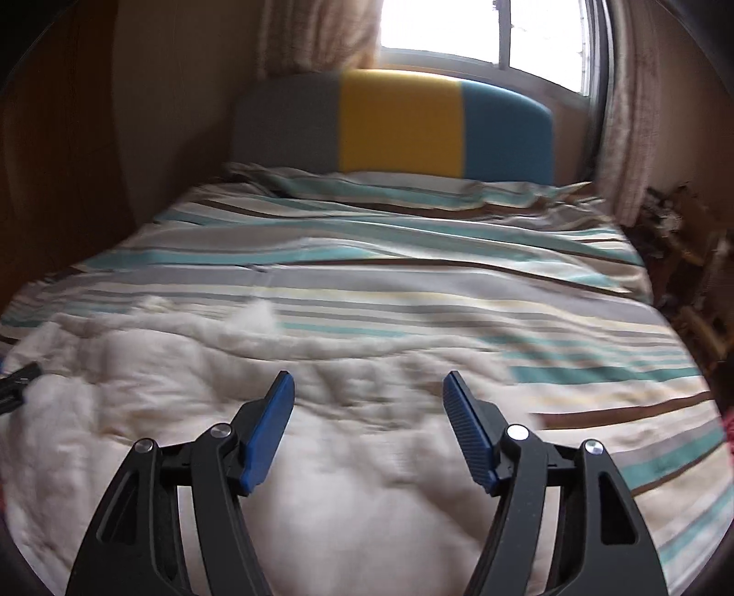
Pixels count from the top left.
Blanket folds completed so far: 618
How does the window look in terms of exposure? Overexposed and very bright
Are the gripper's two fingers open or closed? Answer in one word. Open
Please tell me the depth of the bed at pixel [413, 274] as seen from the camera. 32.6 cm.
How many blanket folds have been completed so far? 618 folds
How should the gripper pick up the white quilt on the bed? Pinch a raised fold of the fabric and lift it slowly so it doesn't snag or slip.
